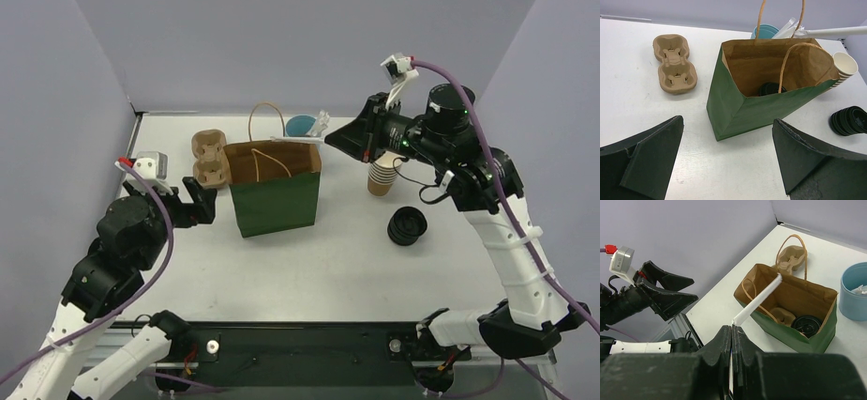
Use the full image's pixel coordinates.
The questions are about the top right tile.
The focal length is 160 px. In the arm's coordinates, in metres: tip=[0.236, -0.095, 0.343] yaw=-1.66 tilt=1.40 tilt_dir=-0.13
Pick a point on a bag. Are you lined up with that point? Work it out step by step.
Bag: pixel (767, 108)
Going straight down, the gripper lands at: (701, 167)
Offset right in the picture ≈ 0.101 m
Offset up in the picture ≈ 0.086 m
Picture right, in the arm's axes = (cos(yaw), sin(yaw)) = (cos(-1.66), sin(-1.66)) = (-0.089, -0.996)
Picture up, in the arm's axes = (-sin(yaw), cos(yaw)) = (0.996, -0.089)
Move = offset right × picture right + offset up × picture up = 0.101 × (-0.089, -0.996) + 0.086 × (0.996, -0.089) = (0.077, -0.108) m
New position = tip + move = (0.236, -0.095) + (0.077, -0.108) = (0.313, -0.203) m
Length of the move = √(0.077² + (-0.108)²) = 0.133 m
Lined up (within 0.02 m)? 0.133 ≥ 0.02, so no
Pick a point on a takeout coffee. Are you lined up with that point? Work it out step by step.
Takeout coffee: pixel (770, 88)
Going straight down, the gripper lands at: (701, 167)
Offset right in the picture ≈ 0.154 m
Offset up in the picture ≈ 0.187 m
Picture right, in the arm's axes = (cos(yaw), sin(yaw)) = (cos(-1.66), sin(-1.66)) = (-0.089, -0.996)
Picture up, in the arm's axes = (-sin(yaw), cos(yaw)) = (0.996, -0.089)
Move = offset right × picture right + offset up × picture up = 0.154 × (-0.089, -0.996) + 0.187 × (0.996, -0.089) = (0.173, -0.170) m
New position = tip + move = (0.236, -0.095) + (0.173, -0.170) = (0.409, -0.265) m
Length of the move = √(0.173² + (-0.170)²) = 0.243 m
Lined up (within 0.02 m)? 0.243 ≥ 0.02, so no
